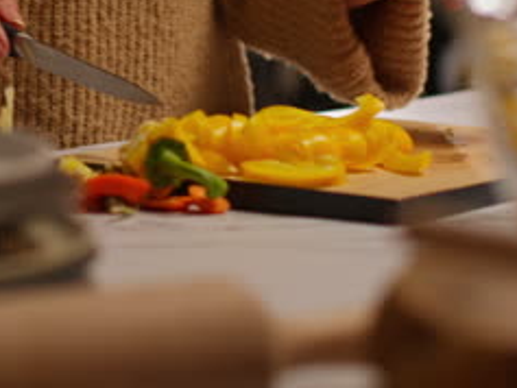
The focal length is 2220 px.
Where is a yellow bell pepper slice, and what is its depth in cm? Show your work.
Location: (293, 173)
Edge pixels: (241, 171), (345, 175)
Size in the image = √((345 - 241)² + (175 - 171)²) = 104 px
Real size ≈ 7.2 cm
Distance = focal length × real size / size in the image = 2220 × 7.2 / 104 = 153.7 cm
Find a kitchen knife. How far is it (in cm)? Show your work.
Location: (75, 68)
Edge pixels: (3, 25), (160, 103)
Size in the image = √((160 - 3)² + (103 - 25)²) = 175 px
Real size ≈ 13.0 cm
Distance = focal length × real size / size in the image = 2220 × 13.0 / 175 = 164.9 cm
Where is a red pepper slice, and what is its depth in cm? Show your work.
Location: (188, 203)
Edge pixels: (142, 203), (227, 203)
Size in the image = 227 - 142 = 85 px
Real size ≈ 5.8 cm
Distance = focal length × real size / size in the image = 2220 × 5.8 / 85 = 151.5 cm
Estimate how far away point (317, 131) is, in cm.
161.7
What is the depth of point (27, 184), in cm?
102.2
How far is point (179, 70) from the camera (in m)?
2.16
